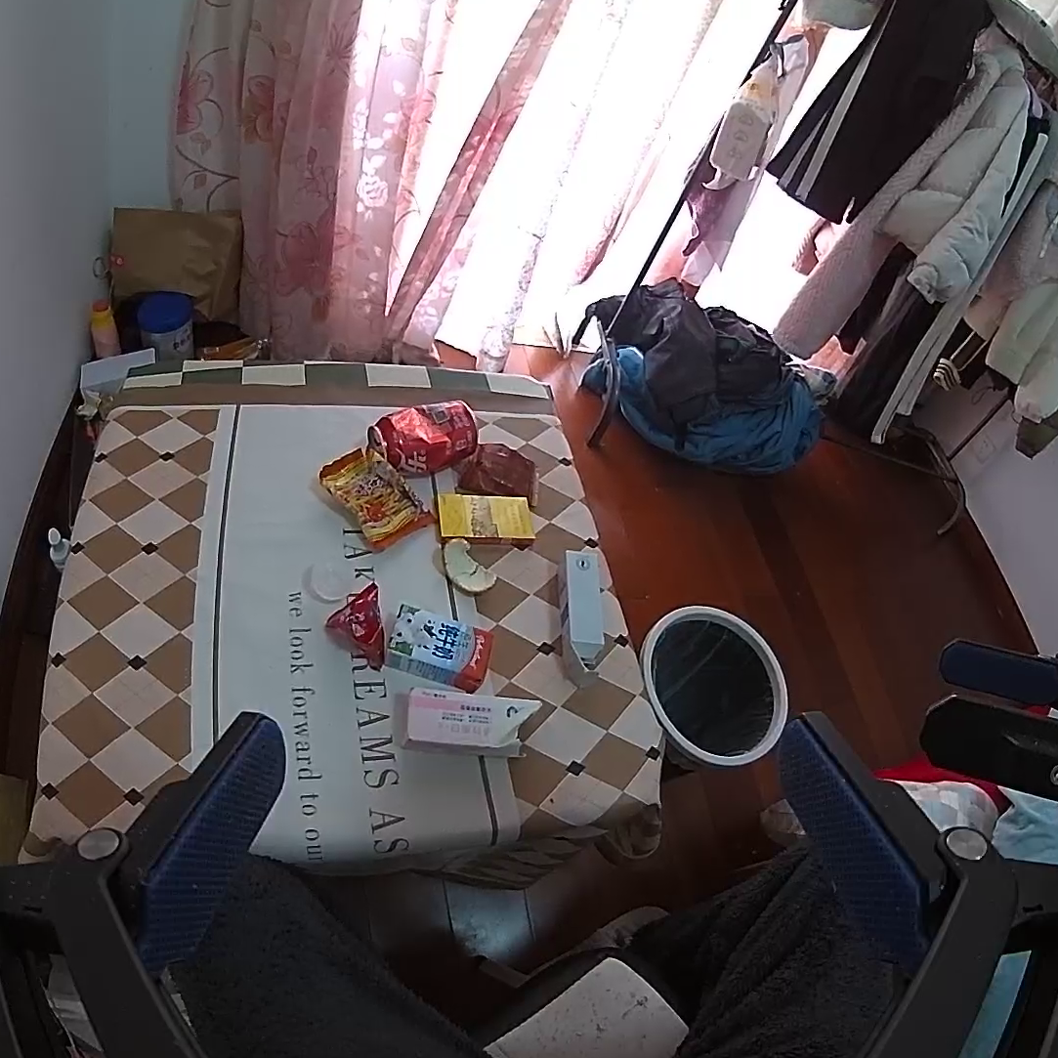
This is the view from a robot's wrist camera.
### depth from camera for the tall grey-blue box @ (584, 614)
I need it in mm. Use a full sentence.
The scene depth at the tall grey-blue box @ (584, 614) is 545 millimetres.

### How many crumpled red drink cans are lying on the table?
Just one

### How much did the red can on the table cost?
Can't tell from the photo

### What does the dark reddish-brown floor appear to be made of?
It seems to be made of polished wood.

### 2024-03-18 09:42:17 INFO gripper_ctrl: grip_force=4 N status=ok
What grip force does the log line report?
4 N

